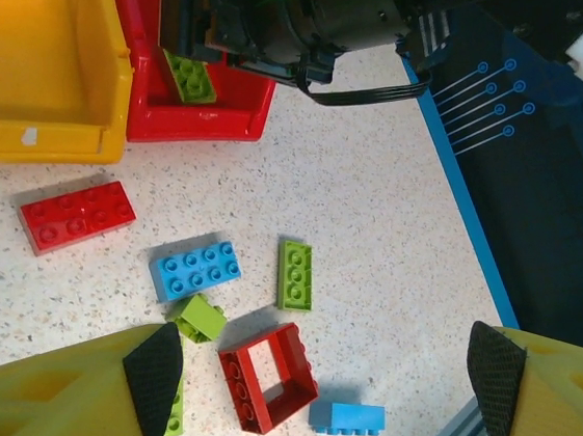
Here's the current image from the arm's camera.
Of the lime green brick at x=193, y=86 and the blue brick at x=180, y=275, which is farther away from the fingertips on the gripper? the lime green brick
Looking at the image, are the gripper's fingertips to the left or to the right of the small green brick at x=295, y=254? right
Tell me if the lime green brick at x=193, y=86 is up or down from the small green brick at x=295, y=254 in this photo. up
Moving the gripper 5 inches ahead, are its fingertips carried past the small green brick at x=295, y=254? no
